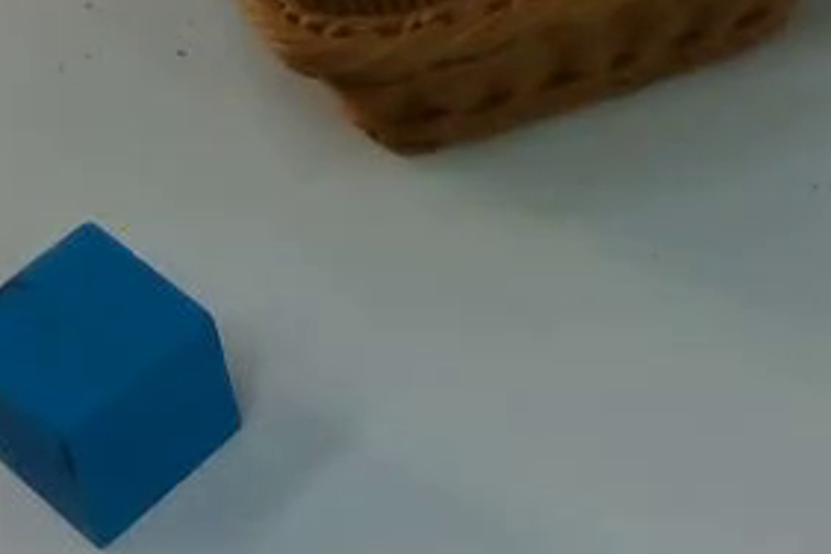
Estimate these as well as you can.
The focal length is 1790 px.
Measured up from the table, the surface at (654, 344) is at 0.0 centimetres.
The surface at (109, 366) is 4.9 centimetres above the table.
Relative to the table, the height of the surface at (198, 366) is 3.6 centimetres.
